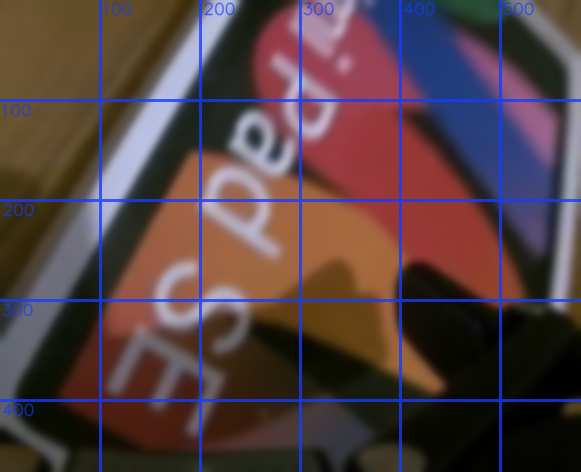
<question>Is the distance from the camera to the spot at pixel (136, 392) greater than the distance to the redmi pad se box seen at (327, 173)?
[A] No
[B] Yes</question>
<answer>A</answer>
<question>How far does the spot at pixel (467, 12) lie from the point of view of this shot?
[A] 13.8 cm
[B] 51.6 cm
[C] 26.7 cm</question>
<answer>C</answer>
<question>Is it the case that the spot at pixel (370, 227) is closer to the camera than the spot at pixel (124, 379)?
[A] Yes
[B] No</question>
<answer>B</answer>
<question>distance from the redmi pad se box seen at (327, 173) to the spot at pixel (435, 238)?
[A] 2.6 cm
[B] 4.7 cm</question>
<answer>B</answer>
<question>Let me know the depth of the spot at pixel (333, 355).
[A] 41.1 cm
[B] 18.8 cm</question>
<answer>B</answer>
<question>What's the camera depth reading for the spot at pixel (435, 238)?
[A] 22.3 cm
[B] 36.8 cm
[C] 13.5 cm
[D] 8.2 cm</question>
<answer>A</answer>
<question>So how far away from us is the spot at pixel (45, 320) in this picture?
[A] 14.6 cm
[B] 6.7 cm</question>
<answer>A</answer>
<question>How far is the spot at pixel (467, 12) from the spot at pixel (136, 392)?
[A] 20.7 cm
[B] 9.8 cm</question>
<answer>A</answer>
